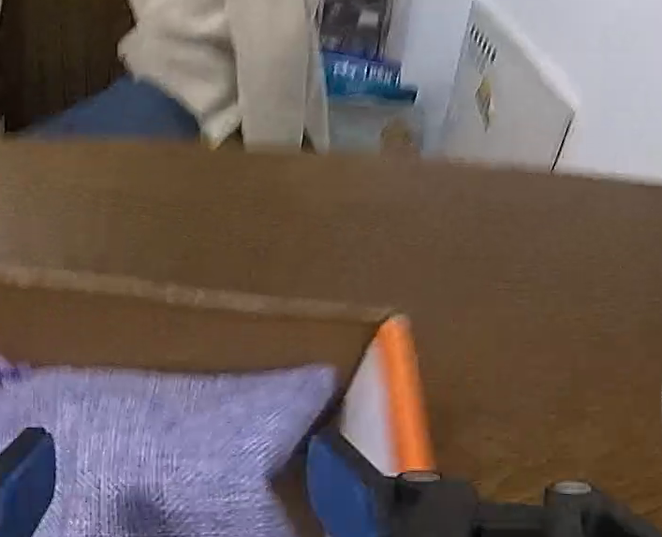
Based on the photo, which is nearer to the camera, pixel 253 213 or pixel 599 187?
pixel 253 213

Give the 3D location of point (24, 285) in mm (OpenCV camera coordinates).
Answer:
(-95, 5, 203)

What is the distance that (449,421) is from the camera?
0.28m

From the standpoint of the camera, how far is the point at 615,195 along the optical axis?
438 millimetres

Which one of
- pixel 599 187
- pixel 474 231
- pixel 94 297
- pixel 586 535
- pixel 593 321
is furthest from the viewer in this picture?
pixel 599 187

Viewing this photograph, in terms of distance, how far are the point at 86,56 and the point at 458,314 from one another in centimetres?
68.0

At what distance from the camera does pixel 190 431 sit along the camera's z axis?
0.661ft

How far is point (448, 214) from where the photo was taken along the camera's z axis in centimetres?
38.6

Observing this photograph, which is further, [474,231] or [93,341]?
[474,231]

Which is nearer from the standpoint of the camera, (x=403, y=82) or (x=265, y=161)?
(x=265, y=161)

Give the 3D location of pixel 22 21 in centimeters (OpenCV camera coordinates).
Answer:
(-37.6, -31.7, 77.7)

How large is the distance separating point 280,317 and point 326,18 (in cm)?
176.3

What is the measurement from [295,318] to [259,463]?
4.6 cm

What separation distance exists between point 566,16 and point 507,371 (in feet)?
2.58

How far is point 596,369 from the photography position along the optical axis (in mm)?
316

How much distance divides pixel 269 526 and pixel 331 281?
0.16 metres

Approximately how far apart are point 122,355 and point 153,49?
0.67 metres

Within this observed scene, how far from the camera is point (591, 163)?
88.3 cm

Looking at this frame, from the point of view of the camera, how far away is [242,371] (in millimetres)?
223

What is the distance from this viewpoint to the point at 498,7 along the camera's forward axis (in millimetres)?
1143

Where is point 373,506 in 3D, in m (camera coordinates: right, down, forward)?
(0.007, 0.034, 0.097)

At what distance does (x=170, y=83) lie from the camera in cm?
81.2

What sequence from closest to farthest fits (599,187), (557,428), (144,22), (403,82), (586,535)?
(586,535)
(557,428)
(599,187)
(144,22)
(403,82)
